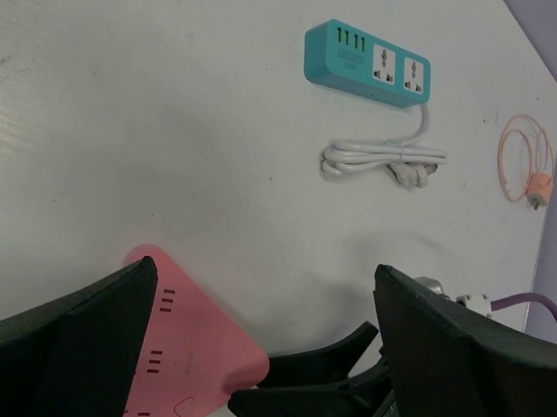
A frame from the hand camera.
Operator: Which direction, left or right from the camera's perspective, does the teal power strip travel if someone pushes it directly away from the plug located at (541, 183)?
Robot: left
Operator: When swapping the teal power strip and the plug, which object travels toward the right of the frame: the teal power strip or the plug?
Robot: the teal power strip
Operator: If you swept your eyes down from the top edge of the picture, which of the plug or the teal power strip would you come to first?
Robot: the teal power strip
